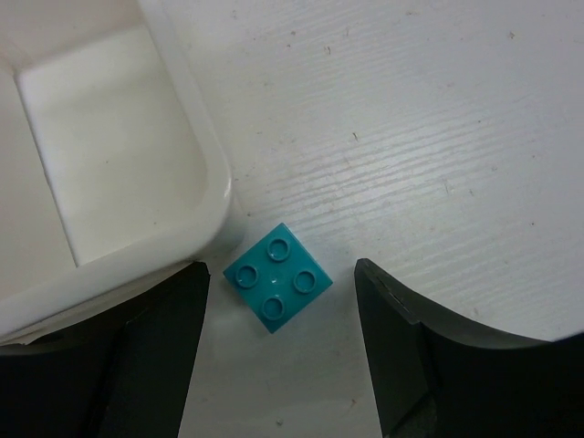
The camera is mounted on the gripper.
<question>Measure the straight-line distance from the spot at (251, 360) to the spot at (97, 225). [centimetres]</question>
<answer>9.3 centimetres</answer>
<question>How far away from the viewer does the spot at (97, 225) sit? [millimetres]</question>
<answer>164 millimetres</answer>
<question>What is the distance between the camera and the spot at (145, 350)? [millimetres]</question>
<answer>87 millimetres</answer>
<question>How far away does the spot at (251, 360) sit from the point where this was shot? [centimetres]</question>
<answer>15.6 centimetres</answer>
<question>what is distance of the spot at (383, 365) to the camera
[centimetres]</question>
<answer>10.3 centimetres</answer>
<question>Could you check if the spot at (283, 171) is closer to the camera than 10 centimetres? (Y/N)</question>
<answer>N</answer>
